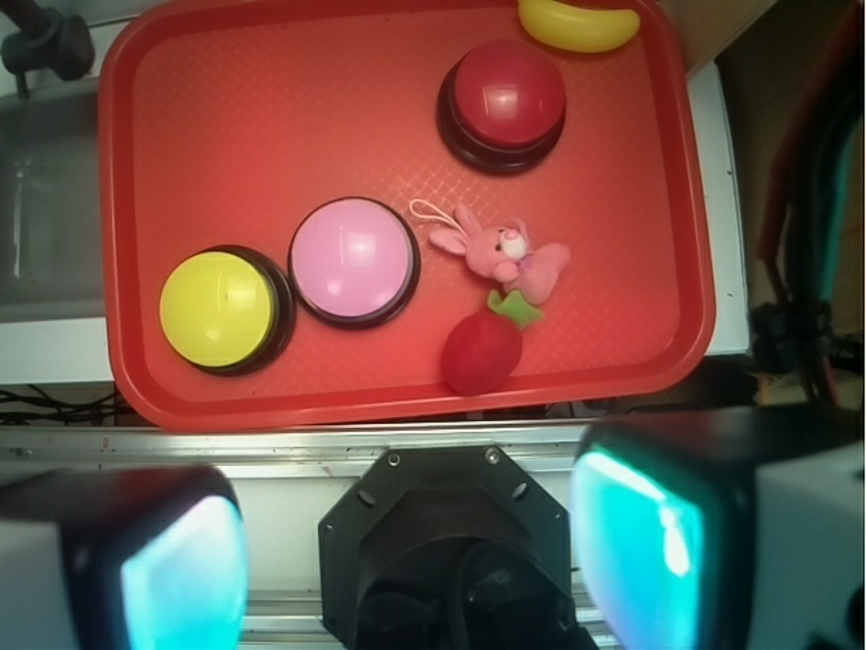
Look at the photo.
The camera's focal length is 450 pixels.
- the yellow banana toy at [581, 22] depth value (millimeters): 290
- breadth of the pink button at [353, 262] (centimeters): 8
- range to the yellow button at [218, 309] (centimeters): 27
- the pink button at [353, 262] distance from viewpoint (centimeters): 27
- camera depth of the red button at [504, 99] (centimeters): 27
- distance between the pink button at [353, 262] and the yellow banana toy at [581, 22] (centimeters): 23
